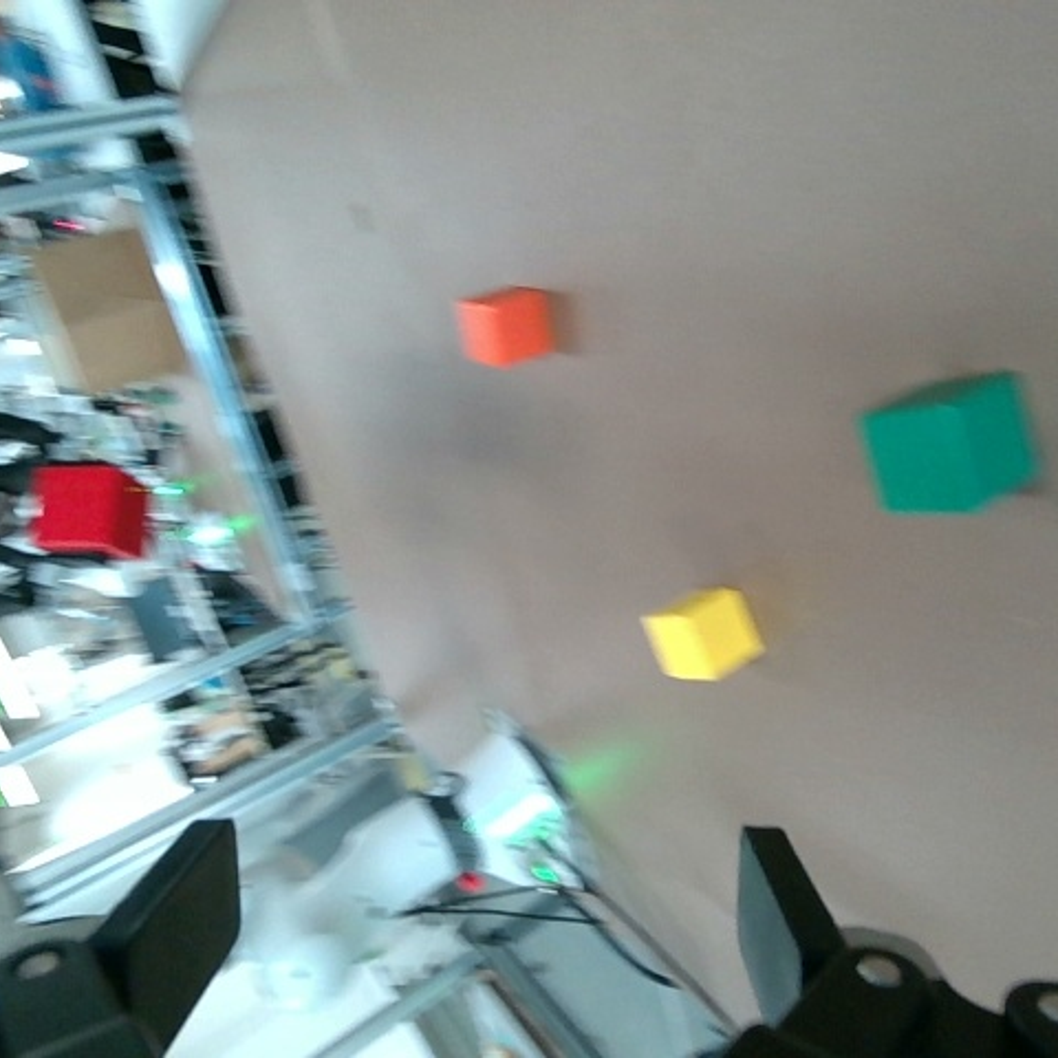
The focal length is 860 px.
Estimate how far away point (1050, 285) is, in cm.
34.2
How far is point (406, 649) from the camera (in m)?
1.42
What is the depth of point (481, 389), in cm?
81.2
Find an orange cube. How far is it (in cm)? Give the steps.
Location: (505, 325)
Edge pixels: (464, 336), (550, 319)
Size in the image = √((550 − 464)² + (336 − 319)²) = 88 px
Physical size ≈ 7.1 cm
Depth = focal length × physical size / size in the image = 860 × 7.1 / 88 = 69.4 cm
